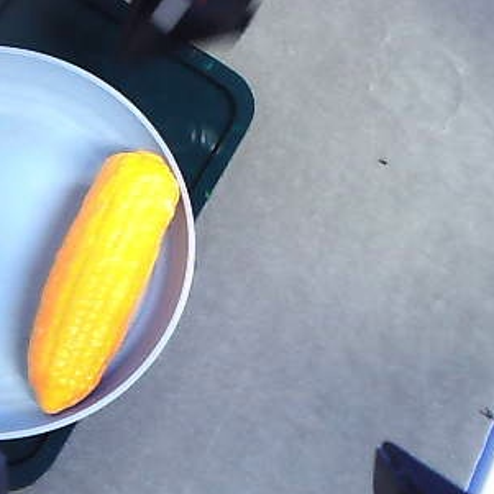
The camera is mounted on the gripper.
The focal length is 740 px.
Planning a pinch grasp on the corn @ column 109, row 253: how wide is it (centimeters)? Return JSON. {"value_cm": 4.7}
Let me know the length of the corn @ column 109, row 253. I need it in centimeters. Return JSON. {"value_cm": 14.2}
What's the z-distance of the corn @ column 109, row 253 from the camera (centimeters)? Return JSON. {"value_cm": 37.0}
